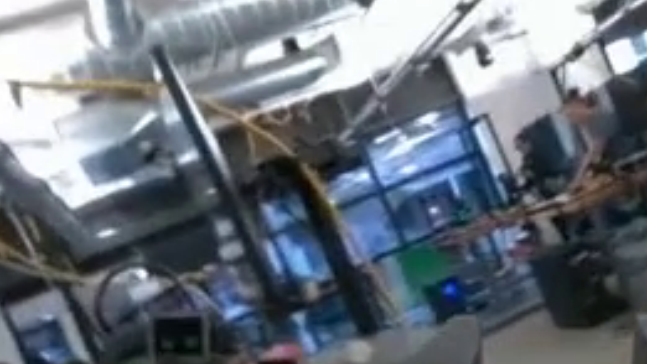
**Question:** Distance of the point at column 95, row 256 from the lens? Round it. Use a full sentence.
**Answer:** The photo places the point at column 95, row 256 at a depth of 17ft.

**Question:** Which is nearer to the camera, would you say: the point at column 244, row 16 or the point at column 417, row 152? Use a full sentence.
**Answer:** Comparing how far the point at column 244, row 16 and the point at column 417, row 152 are from the camera, the nearer is the point at column 244, row 16.

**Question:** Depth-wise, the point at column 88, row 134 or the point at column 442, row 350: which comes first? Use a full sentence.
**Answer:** The nearer to the camera, of the point at column 88, row 134 and the point at column 442, row 350, is the point at column 442, row 350.

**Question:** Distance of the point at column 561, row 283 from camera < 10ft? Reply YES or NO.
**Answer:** NO

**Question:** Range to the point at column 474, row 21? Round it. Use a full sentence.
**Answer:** In camera coordinates, the point at column 474, row 21 has a depth of 18ft.

